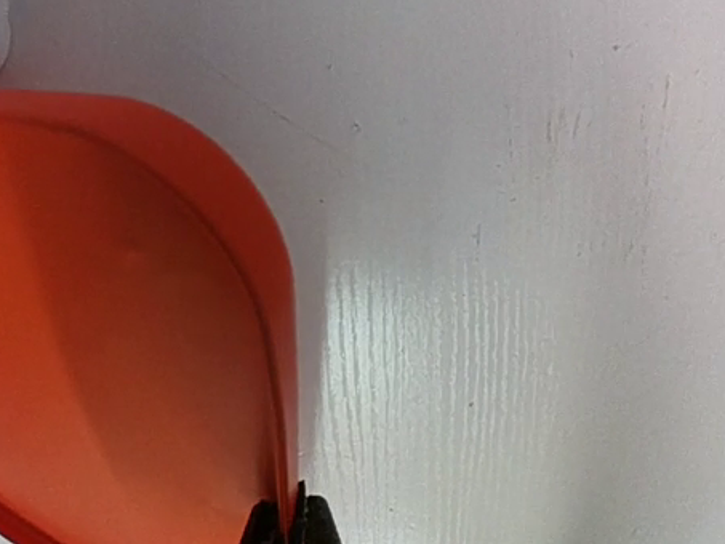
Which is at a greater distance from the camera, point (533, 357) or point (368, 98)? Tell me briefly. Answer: Point (533, 357) is the more distant one.
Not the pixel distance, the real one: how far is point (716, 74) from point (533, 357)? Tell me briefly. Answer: Roughly 10.9 centimetres in a straight line.
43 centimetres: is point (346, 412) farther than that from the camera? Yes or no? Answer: no
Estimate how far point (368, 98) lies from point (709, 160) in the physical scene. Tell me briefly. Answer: About 11.1 centimetres.
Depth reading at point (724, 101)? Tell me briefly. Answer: 14.5 centimetres or so.
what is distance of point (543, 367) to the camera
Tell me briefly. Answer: About 17.4 centimetres.
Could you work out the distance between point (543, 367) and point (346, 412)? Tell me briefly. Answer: Approximately 6.6 centimetres.
